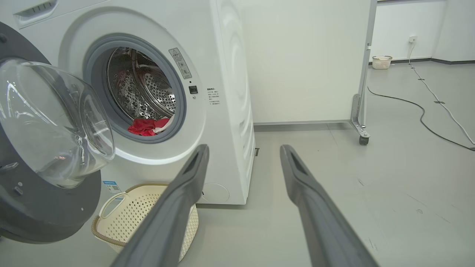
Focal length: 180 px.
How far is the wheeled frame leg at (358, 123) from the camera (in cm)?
98.0
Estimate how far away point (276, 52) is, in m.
0.911
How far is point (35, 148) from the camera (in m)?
0.302
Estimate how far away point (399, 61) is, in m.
2.274
